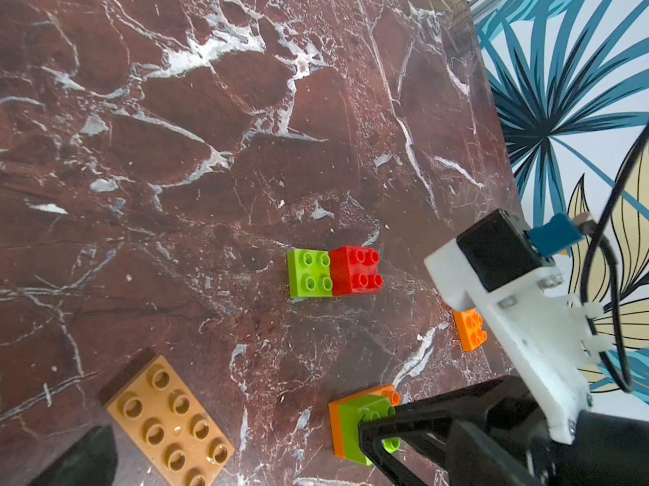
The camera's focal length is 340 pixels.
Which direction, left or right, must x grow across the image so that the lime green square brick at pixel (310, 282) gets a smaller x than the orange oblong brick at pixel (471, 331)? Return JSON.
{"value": "right"}
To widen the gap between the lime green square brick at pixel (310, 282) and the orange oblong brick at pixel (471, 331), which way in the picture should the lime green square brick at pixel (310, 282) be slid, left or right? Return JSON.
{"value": "left"}
